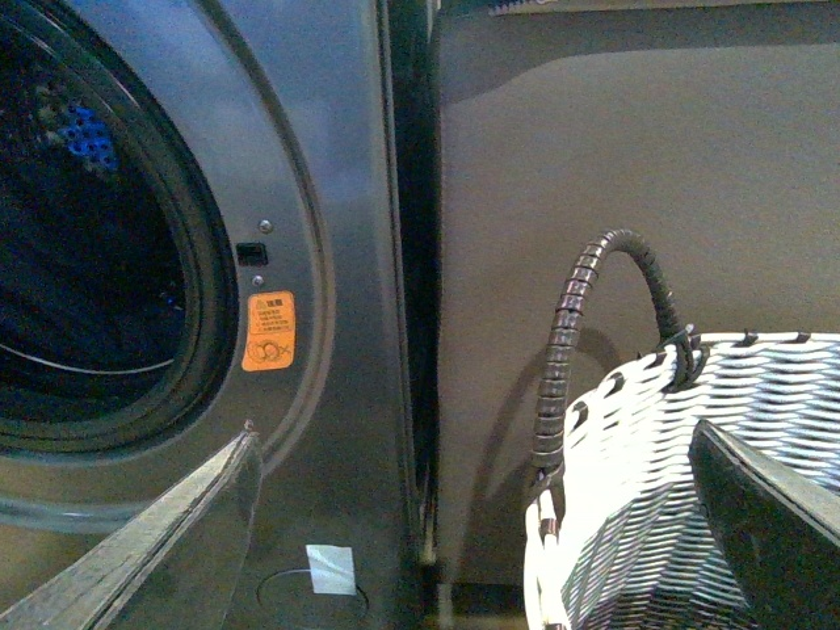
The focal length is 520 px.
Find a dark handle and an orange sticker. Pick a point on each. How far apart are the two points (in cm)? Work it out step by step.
Dark handle: at (546, 453), depth ≈ 20.9 cm
Orange sticker: at (269, 348), depth ≈ 35.4 cm
Gap in the image plane ≈ 15.6 cm
Depth gap = 35.4 - 20.9 = 14.5 cm
Distance = sqrt(gap in the image plane^2 + depth gap^2) = sqrt(15.6^2 + 14.5^2) = 21.3 cm
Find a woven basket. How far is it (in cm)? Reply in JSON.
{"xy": [622, 554], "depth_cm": 38.7}
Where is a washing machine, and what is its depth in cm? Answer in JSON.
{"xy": [202, 259], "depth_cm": 32.8}
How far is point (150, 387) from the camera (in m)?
0.399
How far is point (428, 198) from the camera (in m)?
0.334
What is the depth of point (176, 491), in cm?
8.3
